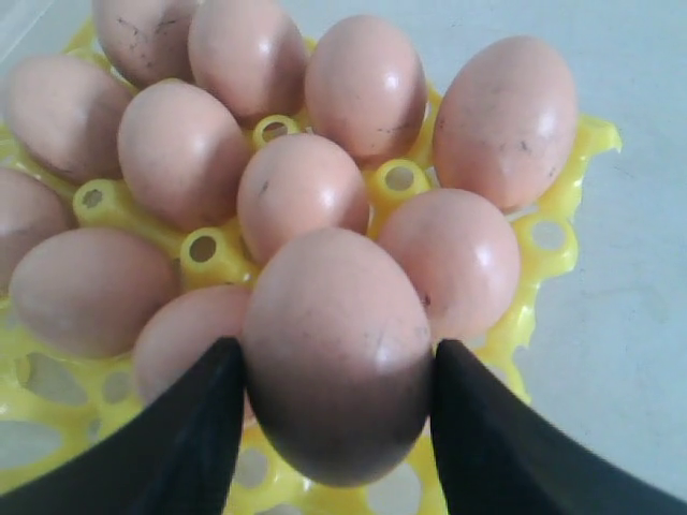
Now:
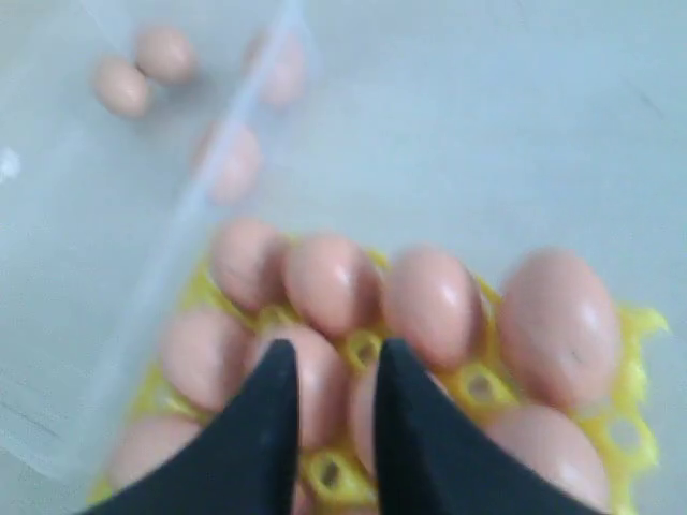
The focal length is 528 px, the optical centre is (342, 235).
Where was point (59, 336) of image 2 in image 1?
out of view
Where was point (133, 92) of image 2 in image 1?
out of view
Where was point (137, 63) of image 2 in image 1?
out of view
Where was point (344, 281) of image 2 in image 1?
[262, 51]
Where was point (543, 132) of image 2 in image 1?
out of view
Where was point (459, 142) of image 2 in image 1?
out of view
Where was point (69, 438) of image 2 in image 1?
out of view
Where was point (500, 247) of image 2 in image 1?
[453, 69]
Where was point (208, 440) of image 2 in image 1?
on the gripper
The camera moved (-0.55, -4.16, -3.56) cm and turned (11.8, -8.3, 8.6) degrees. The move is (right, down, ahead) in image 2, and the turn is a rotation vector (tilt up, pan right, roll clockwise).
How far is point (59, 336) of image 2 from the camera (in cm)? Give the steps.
Same point in image 1: out of view, so can't triangulate
Estimated depth ~ 36.6 cm
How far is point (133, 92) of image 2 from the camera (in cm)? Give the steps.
Same point in image 1: out of view, so can't triangulate
Estimated depth ~ 40.4 cm
